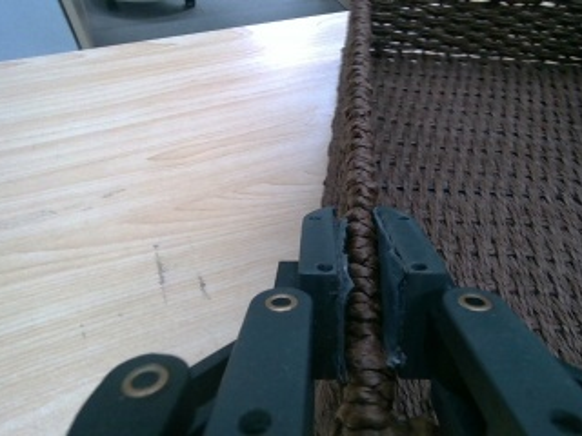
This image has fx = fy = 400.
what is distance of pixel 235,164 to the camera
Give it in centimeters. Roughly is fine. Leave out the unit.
30
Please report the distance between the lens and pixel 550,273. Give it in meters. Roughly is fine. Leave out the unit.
0.22
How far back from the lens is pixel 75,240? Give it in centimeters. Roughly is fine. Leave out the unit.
25
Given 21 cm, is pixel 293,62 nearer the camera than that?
nope
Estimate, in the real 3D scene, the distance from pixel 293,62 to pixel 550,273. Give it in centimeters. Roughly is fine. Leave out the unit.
29
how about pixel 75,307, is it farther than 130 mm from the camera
yep
